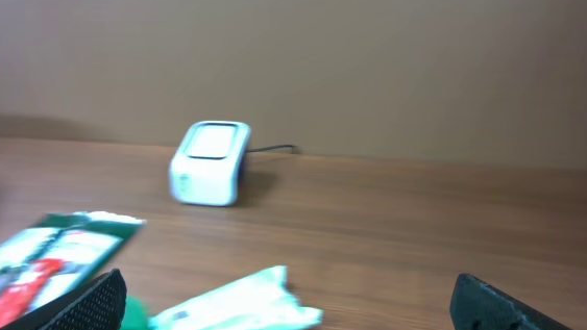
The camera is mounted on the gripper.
between the surface at (121, 104) and the surface at (21, 212) which is further from camera
Tell me briefly.
Answer:
The surface at (121, 104).
Quick one: depth of the surface at (68, 323)? Tell me briefly.
Answer:
About 7.0 centimeters.
From the camera, how far is the surface at (278, 271)? Tell me briefly.
Answer:
Maybe 31.7 centimeters.
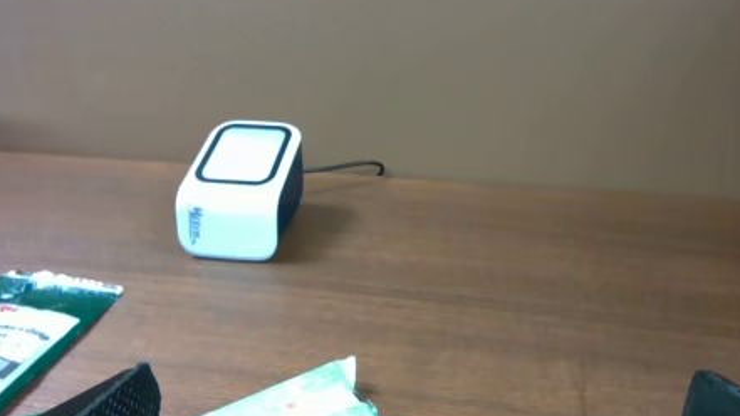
Quick one: depth of the surface at (2, 72)? Tell me briefly.
Answer:
About 68.7 centimeters.
From the camera, how far is the surface at (237, 94)? Tell me briefly.
Answer:
Maybe 63.8 centimeters.
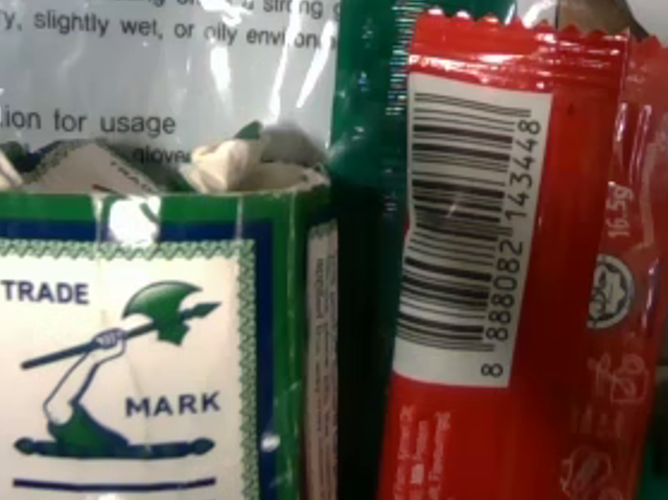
Quick one: depth of the surface at (410, 417)? Tell me briefly.
Answer:
About 8.5 centimeters.
From the camera, how far is the surface at (597, 372)? Tell me briefly.
Answer:
Maybe 8.2 centimeters.
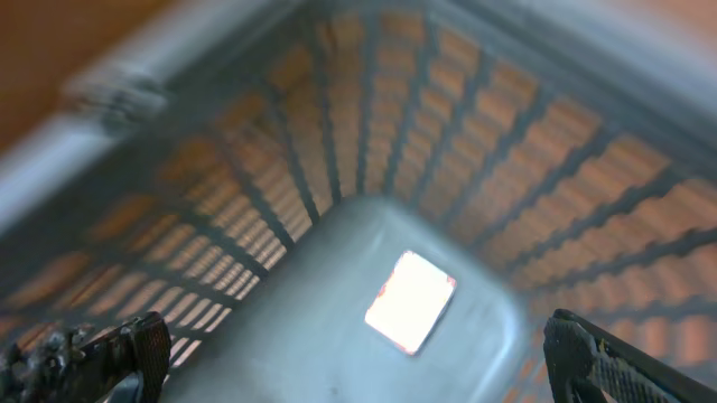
Quick one: depth of the surface at (185, 287)? Tell me briefly.
Answer:
About 24.5 centimeters.
From the camera, how far is the surface at (610, 368)? Tell me briefly.
Answer:
Maybe 6.5 centimeters.
